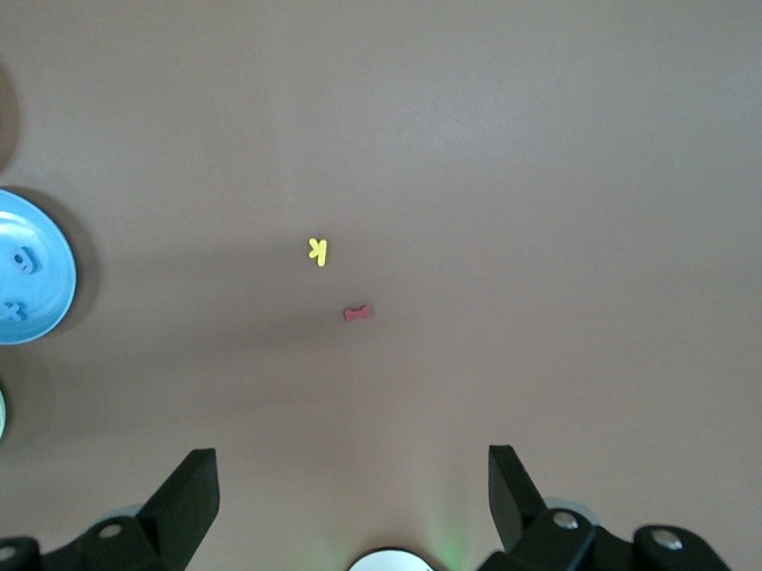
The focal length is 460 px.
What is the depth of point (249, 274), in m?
0.599
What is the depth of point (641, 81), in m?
0.557
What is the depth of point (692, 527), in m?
0.719
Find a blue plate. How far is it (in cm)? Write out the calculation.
Position in the image: (38, 270)
Edges: (38, 208), (38, 337)
Apparent size = 337 - 208 = 129 px
Actual size ~ 16.3 cm
Distance from the camera = focal length * actual size / apparent size = 460 * 16.3 / 129 = 58.1 cm
